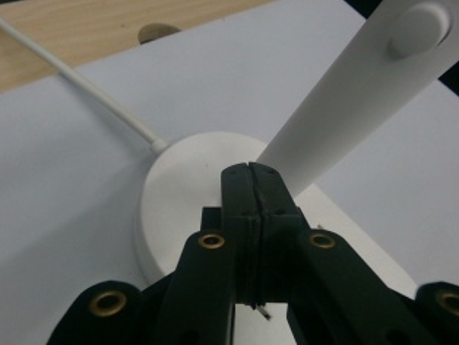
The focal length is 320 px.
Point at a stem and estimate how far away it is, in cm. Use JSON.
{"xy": [347, 88], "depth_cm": 8.0}
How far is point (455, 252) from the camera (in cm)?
23.5
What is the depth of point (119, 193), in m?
0.175
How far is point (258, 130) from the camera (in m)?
0.234
